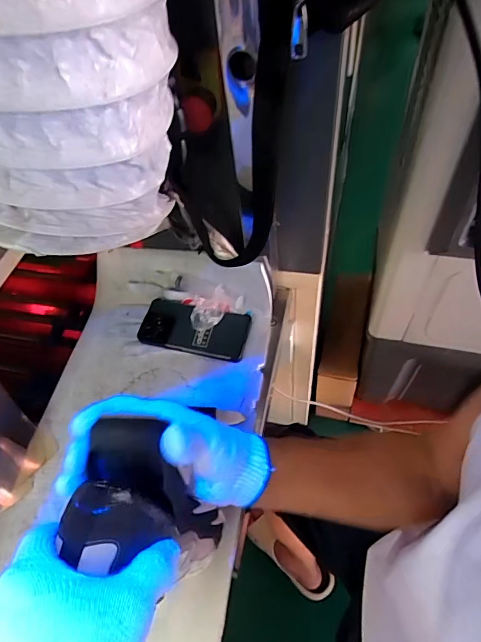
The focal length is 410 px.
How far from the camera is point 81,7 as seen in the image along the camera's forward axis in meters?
0.23

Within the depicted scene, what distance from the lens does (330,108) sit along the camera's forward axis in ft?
1.74

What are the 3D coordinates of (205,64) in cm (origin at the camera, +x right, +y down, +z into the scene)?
(-3.6, -26.3, 41.7)

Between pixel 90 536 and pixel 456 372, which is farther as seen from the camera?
pixel 456 372

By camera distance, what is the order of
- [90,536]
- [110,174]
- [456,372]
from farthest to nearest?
[456,372]
[110,174]
[90,536]

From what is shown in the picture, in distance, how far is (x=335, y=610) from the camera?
97.2 centimetres

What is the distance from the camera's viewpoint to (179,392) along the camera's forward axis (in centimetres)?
58.0

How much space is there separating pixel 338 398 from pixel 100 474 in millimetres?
968

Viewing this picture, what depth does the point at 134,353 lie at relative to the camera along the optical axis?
62.3 centimetres

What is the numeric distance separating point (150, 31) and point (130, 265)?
422 millimetres

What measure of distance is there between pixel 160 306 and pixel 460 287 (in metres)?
0.51

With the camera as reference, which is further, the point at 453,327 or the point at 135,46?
the point at 453,327

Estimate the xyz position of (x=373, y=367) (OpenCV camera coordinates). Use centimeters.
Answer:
(32.3, 11.3, 99.8)

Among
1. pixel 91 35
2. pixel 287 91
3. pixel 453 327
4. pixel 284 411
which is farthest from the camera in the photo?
pixel 284 411

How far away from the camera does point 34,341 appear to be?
729 millimetres

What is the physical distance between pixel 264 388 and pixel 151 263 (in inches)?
10.93

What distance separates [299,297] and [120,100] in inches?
18.88

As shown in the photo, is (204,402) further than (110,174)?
Yes

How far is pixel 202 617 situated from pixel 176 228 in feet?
1.41

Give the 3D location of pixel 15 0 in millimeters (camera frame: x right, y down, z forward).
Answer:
(-121, -171, 217)

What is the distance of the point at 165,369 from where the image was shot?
1.981 ft

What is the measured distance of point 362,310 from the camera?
1259 millimetres

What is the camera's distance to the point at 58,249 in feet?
1.25
